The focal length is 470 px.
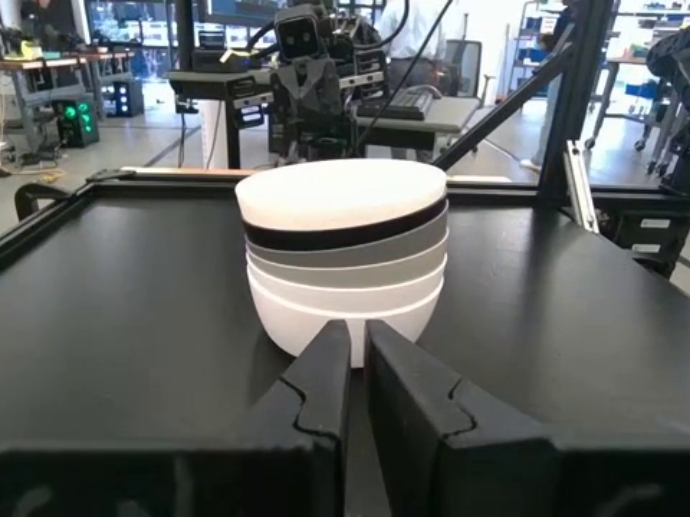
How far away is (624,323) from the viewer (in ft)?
1.427

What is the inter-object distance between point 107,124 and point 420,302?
227.32 inches

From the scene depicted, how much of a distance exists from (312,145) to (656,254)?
23.03 inches

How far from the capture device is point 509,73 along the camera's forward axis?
4.558 metres

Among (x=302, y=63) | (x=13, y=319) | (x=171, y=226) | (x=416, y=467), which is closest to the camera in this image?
(x=416, y=467)

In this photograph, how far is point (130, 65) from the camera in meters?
4.931

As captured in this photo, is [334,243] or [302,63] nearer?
[334,243]

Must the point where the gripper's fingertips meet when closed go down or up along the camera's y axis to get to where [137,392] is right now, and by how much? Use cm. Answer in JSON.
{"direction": "down", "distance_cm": 7.4}

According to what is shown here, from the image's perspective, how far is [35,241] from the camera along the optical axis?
1.732ft

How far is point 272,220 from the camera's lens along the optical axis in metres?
0.282

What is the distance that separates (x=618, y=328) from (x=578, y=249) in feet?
0.605

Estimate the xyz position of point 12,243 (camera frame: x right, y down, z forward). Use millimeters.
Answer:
(-379, -17, 502)

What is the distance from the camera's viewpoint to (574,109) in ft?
2.266

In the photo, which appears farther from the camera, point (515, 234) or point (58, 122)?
point (58, 122)

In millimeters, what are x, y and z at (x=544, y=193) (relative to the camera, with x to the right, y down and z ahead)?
(308, -102, 745)

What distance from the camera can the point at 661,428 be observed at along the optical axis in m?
0.316

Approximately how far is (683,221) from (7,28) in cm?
496.4

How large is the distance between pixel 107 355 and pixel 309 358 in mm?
327

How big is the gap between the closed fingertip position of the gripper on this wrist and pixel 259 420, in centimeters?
5.1

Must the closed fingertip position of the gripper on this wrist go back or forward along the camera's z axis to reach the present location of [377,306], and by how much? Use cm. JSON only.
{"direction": "forward", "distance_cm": 18.4}

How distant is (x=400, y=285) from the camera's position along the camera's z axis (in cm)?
29.3

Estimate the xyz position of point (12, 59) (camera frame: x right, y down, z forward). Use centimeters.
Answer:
(-275.9, -165.2, 365.4)

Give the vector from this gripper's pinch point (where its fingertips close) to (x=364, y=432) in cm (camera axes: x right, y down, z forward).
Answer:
(0.9, 9.1, 18.7)

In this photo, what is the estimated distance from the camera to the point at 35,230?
1.784ft

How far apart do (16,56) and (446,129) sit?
4.349 metres

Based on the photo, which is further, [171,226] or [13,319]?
[171,226]

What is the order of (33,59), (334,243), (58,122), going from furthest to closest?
(58,122) → (33,59) → (334,243)
